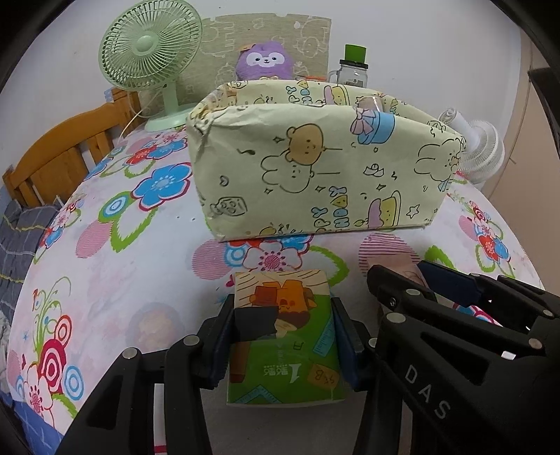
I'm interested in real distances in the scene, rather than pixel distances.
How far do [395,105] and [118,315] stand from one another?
320 mm

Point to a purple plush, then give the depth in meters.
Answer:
[263,60], 0.360 meters

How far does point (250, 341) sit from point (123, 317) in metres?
0.102

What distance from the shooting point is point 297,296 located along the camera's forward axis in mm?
105

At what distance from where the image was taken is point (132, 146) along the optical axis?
32.3 cm

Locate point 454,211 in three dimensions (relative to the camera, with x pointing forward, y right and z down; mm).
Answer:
(198, 209, -41)

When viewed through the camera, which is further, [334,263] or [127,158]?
[127,158]

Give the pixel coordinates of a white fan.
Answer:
(480, 147)

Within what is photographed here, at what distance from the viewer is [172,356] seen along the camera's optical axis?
0.063 meters

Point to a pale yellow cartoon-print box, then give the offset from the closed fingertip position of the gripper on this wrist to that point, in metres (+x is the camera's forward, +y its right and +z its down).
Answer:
(315, 168), offset (-0.017, 0.019, -0.077)

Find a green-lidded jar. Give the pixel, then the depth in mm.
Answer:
[354,67], 354 mm

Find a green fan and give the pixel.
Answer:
(151,53)

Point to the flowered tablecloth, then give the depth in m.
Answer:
[116,266], 0.143 m

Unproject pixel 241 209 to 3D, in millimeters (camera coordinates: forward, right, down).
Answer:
(128, -25, -21)

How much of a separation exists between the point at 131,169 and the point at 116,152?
6.10 inches

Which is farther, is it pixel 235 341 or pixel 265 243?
pixel 265 243

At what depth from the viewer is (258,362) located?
83 mm

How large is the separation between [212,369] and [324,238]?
0.125m

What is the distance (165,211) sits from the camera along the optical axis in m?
0.186

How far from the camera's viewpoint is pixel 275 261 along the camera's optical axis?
0.151 metres

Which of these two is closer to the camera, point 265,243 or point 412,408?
point 412,408

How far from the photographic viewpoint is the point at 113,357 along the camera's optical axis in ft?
0.311

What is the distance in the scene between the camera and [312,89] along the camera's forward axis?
193 mm
